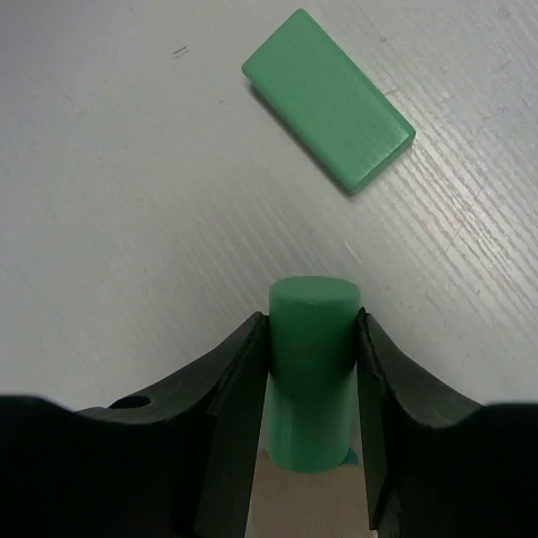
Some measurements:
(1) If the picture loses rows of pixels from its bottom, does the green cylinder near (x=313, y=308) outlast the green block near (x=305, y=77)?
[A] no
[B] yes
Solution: A
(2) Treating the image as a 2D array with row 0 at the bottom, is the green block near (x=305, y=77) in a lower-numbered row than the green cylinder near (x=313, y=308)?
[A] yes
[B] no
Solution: B
